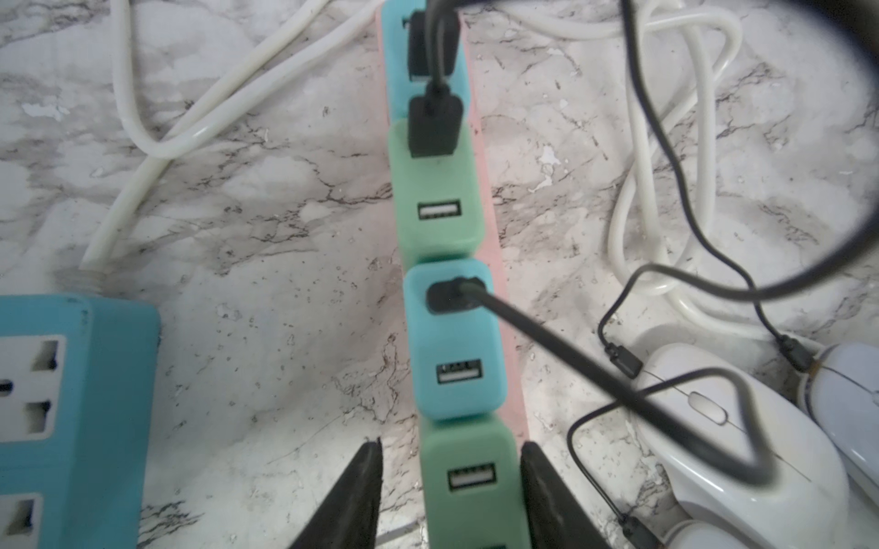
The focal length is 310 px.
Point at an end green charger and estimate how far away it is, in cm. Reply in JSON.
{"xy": [471, 480], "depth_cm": 7.9}
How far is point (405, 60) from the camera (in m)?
0.098
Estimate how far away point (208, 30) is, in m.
0.170
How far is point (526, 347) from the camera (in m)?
0.160
